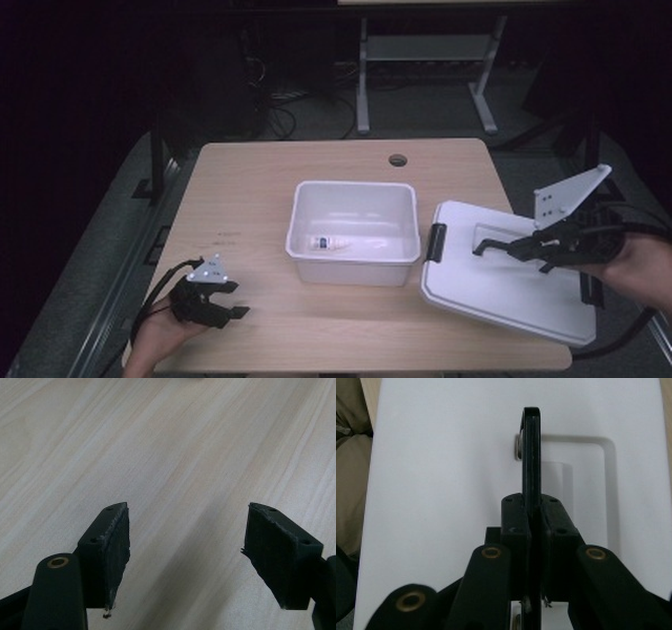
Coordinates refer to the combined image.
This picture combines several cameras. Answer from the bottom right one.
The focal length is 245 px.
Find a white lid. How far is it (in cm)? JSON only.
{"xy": [436, 472], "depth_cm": 12.5}
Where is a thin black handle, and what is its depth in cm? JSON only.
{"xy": [531, 454], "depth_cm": 9.5}
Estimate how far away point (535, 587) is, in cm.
8.4
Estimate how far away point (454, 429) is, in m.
0.129
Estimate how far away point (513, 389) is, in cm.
13.5
